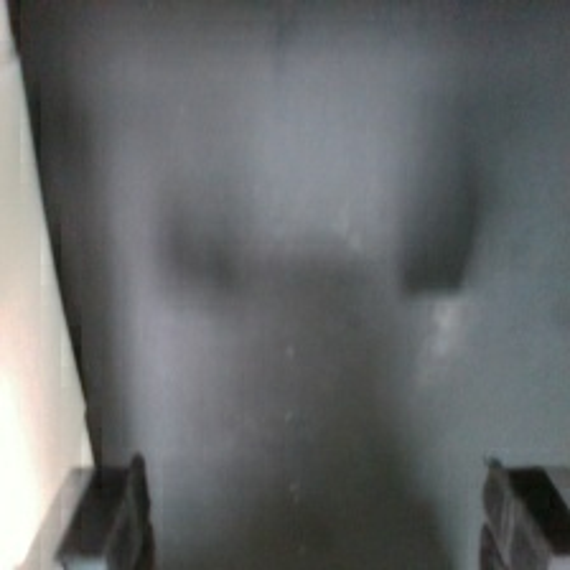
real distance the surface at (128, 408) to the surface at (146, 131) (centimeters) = 4.4
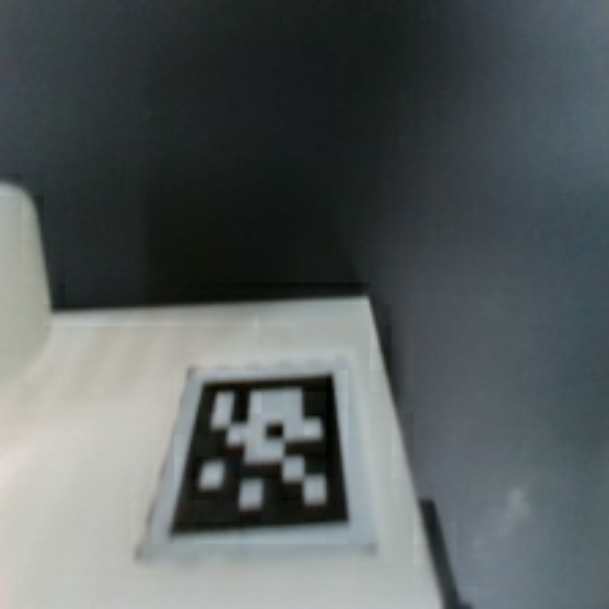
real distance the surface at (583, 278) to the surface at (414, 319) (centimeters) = 3.1
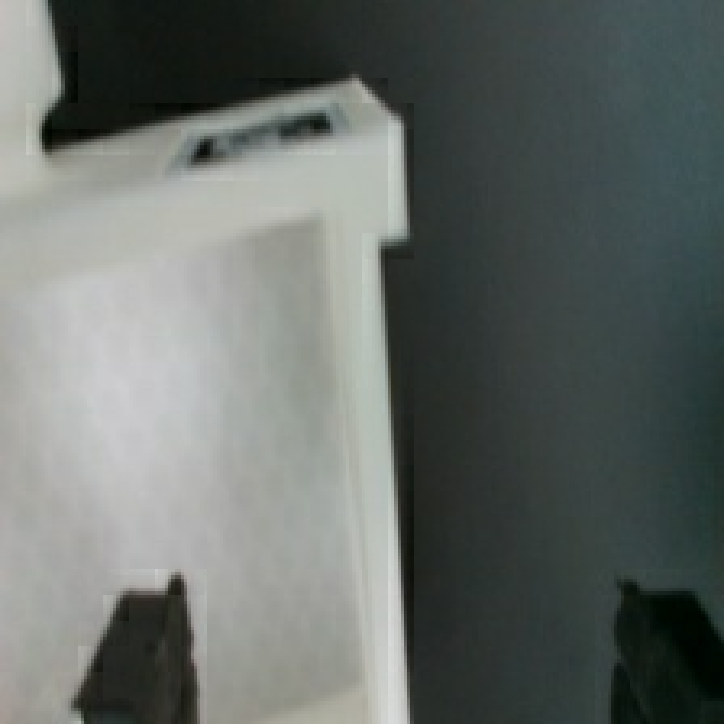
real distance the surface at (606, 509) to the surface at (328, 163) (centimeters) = 10.2
